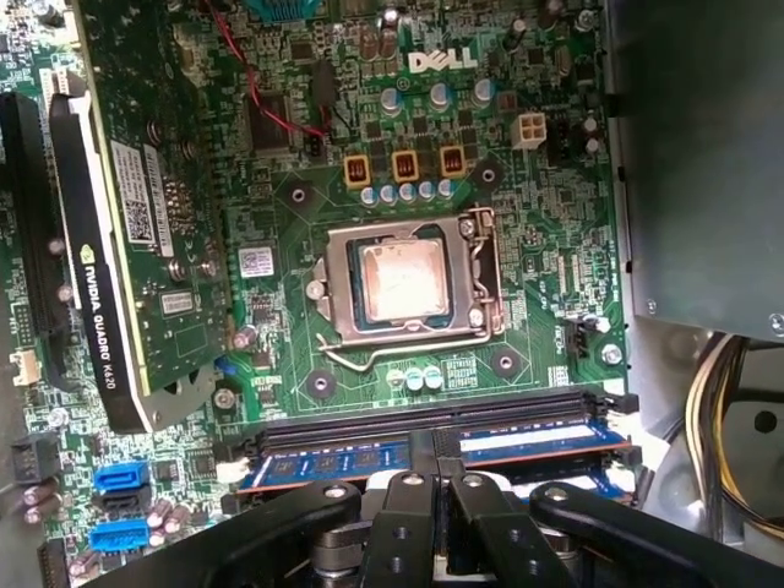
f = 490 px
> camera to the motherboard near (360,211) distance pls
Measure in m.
roughly 0.190 m
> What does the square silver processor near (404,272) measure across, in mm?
roughly 32 mm
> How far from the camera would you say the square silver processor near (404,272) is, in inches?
roughly 7.4 in
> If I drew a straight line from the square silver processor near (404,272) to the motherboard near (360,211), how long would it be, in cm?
roughly 3.0 cm
